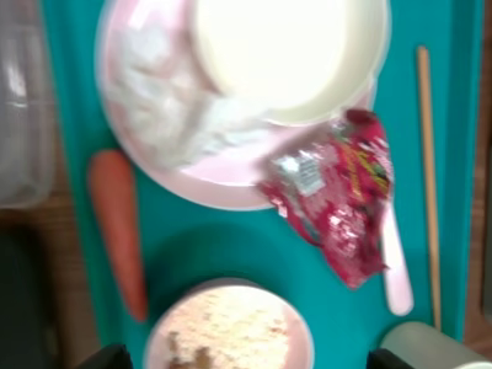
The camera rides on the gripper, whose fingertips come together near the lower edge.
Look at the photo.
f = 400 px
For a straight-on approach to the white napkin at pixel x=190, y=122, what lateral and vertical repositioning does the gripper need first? Roughly 3.5 centimetres left and 2.1 centimetres up.
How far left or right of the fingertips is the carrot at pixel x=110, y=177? 9.3 centimetres left, roughly.
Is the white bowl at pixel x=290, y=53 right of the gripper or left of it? The answer is right.
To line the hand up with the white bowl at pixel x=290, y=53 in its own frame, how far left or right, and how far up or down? Move the gripper 2.9 centimetres right and 5.6 centimetres up.
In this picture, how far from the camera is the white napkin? Roughly 24.0 centimetres from the viewpoint.
